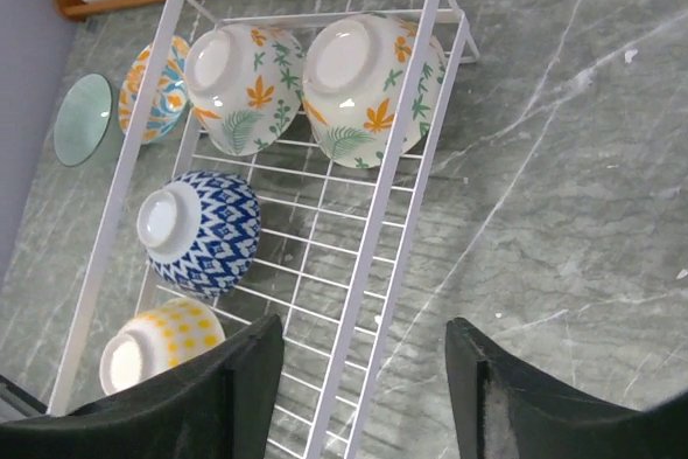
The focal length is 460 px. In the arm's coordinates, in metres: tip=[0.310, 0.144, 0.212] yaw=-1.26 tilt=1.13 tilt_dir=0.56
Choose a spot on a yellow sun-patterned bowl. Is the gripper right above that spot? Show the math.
Yellow sun-patterned bowl: at (175, 332)
Spot straight below the gripper: (512, 339)
Gap right in the image: about -0.247 m
Gap up in the image: about 0.007 m
Image right, in the arm's axes = (cos(yaw), sin(yaw)) = (cos(-1.26), sin(-1.26)) = (0.306, -0.952)
Image up, in the arm's axes = (-sin(yaw), cos(yaw)) = (0.952, 0.306)
Move = gap right * image right + gap up * image up = -0.247 * (0.306, -0.952) + 0.007 * (0.952, 0.306) = (-0.069, 0.237) m
New position = tip + move = (0.310, 0.144) + (-0.069, 0.237) = (0.241, 0.381) m
Length of the move = sqrt((-0.069)^2 + 0.237^2) = 0.247 m
Lined up (within 0.02 m)? 0.247 >= 0.02, so no
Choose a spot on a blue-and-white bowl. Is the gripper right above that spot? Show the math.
Blue-and-white bowl: at (201, 223)
Spot straight below the gripper: (512, 339)
Gap right in the image: about -0.214 m
Gap up in the image: about 0.090 m
Image right, in the arm's axes = (cos(yaw), sin(yaw)) = (cos(-1.26), sin(-1.26)) = (0.306, -0.952)
Image up, in the arm's axes = (-sin(yaw), cos(yaw)) = (0.952, 0.306)
Move = gap right * image right + gap up * image up = -0.214 * (0.306, -0.952) + 0.090 * (0.952, 0.306) = (0.020, 0.231) m
New position = tip + move = (0.310, 0.144) + (0.020, 0.231) = (0.330, 0.375) m
Length of the move = sqrt(0.020^2 + 0.231^2) = 0.232 m
Lined up (within 0.02 m)? 0.232 >= 0.02, so no
